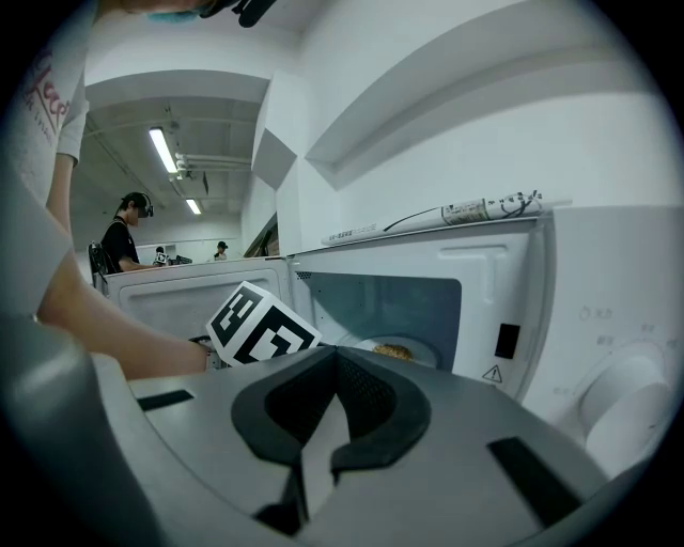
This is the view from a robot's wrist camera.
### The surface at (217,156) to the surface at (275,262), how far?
about 335 cm

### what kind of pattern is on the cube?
black and white marker patterns

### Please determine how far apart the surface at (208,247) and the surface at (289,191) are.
about 543 cm

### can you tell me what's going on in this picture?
a gripper is in front of an open white microwave with something brownish on a plate inside, while a person's arm reaches in from the left and other people are in the room behind.

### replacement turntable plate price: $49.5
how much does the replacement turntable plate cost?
$49.5

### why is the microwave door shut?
it isn't, the door is open

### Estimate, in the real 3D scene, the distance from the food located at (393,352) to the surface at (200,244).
about 619 cm

